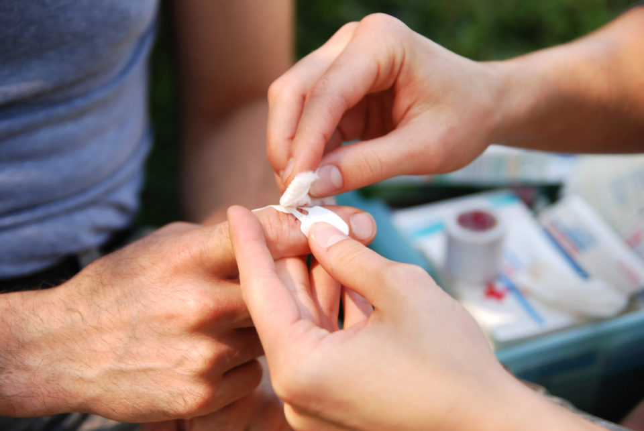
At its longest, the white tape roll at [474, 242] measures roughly six centimetres.
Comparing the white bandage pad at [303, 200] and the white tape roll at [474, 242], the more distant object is the white tape roll.
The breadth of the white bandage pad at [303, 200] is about two centimetres.
